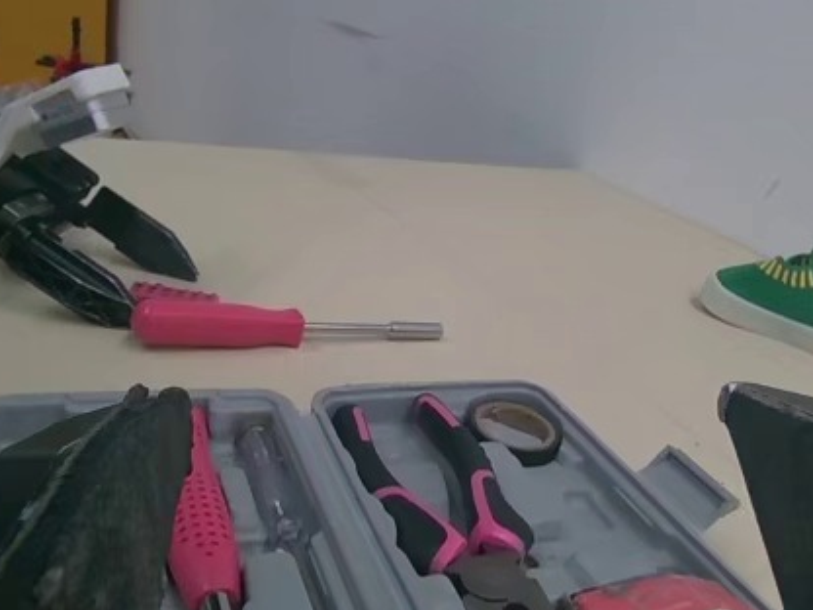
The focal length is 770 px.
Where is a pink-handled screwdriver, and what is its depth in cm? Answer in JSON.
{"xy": [163, 323], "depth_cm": 37.6}
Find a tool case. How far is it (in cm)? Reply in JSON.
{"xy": [610, 522], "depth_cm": 30.0}
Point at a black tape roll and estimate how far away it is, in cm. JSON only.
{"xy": [511, 421], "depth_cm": 35.6}
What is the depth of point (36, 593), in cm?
5.7
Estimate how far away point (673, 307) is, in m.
0.597
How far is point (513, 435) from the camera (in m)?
0.344
